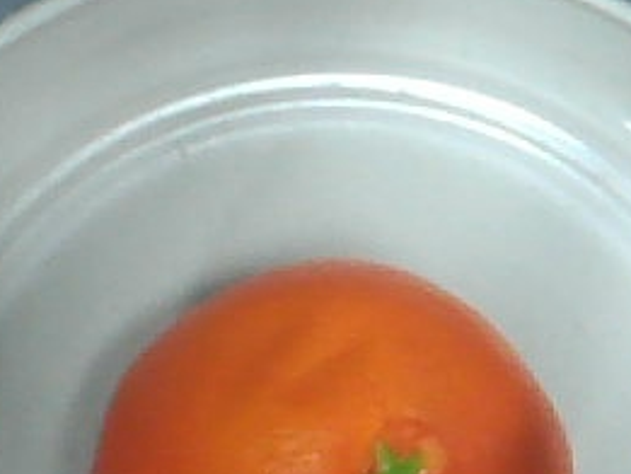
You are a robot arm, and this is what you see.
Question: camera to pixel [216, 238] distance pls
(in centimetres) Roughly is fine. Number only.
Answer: 21

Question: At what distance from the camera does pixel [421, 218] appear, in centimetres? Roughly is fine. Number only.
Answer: 22

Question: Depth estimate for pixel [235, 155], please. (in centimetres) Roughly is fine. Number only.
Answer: 22

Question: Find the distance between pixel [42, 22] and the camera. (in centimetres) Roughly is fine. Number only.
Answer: 19

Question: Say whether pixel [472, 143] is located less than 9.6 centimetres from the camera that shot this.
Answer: No

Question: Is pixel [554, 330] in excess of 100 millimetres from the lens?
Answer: Yes

